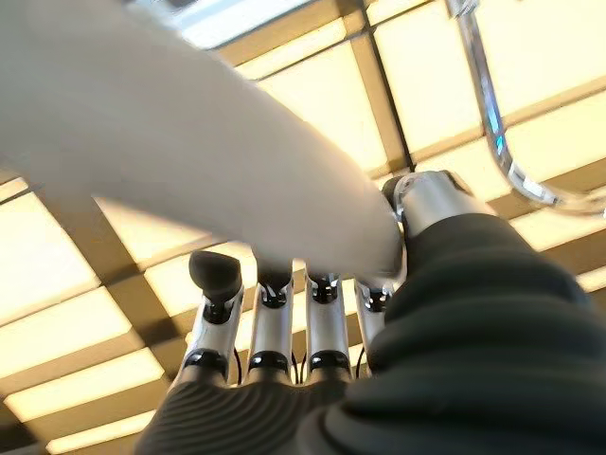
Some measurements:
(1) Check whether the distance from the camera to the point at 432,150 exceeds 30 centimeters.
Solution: yes
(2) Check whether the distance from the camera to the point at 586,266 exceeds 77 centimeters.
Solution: no
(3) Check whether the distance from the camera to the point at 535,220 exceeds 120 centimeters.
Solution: no
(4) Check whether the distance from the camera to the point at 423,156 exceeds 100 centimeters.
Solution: no
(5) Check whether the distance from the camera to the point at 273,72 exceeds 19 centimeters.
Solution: yes
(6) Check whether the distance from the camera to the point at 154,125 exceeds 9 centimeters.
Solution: no
